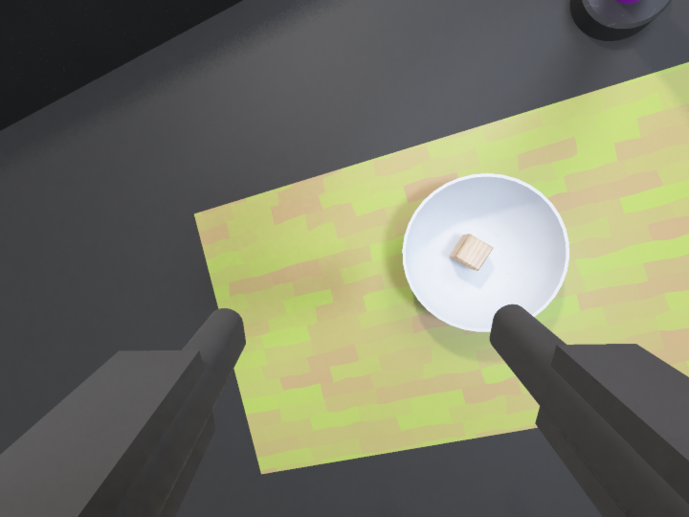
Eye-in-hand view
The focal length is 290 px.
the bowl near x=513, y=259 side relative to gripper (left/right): Right
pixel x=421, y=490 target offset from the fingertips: Right 87 mm, down 322 mm, forward 139 mm
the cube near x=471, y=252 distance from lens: 314 mm
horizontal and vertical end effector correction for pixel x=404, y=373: Right 65 mm, down 184 mm
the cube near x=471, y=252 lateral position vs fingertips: Right 128 mm
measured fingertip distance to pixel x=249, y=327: 300 mm
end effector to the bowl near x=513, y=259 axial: 205 mm
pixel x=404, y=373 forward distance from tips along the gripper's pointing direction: 185 mm
